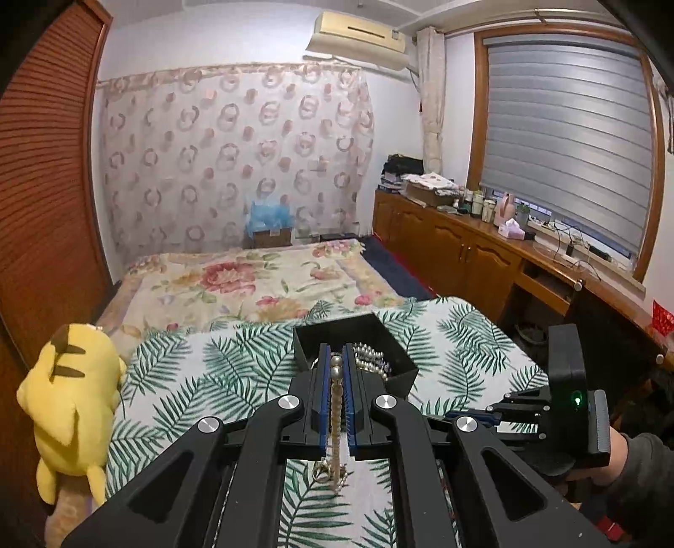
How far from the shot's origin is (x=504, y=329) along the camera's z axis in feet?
4.46

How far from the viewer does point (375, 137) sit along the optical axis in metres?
2.04

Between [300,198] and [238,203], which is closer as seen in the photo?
[238,203]

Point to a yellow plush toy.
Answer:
[72, 401]

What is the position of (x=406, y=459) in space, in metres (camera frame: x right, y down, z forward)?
(0.018, 0.045, 0.055)

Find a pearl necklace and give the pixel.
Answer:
(336,405)

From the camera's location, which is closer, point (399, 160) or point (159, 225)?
point (159, 225)

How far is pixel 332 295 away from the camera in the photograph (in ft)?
3.54

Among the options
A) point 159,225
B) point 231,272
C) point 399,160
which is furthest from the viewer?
point 399,160

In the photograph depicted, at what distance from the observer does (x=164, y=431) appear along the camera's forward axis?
9.17 inches

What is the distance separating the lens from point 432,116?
176.6cm

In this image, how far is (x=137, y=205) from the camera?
60.35 inches

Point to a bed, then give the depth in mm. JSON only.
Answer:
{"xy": [253, 283], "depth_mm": 1127}

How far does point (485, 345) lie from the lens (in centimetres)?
42.0

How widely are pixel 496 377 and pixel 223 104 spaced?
2.20 meters

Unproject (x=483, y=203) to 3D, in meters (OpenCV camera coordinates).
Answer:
(1.041, -0.588, 1.556)

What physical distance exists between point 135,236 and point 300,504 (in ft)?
7.43

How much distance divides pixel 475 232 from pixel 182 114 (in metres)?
2.22

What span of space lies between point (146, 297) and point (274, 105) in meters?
1.67

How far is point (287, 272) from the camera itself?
1.24 metres
